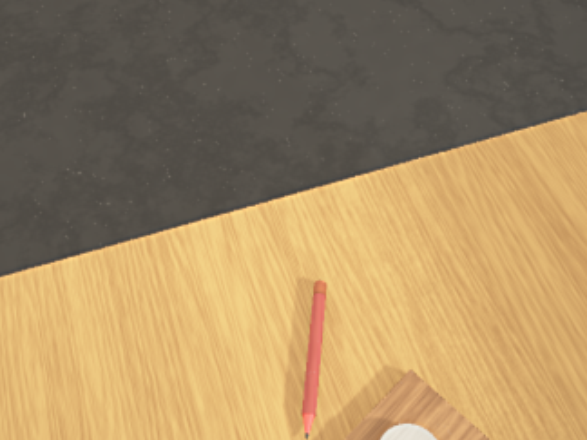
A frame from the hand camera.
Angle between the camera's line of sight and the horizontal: 57 degrees
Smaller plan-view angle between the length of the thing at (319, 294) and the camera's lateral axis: 84 degrees
